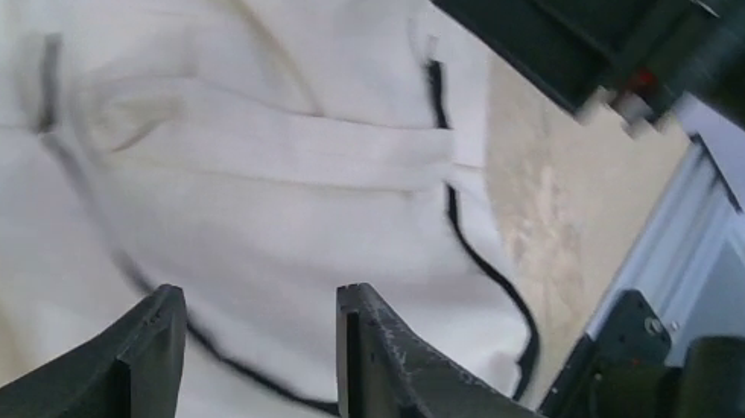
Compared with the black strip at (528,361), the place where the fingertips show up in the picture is higher.
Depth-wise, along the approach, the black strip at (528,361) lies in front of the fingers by 0.106 m.
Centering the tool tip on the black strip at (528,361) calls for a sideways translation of 0.143 m right.
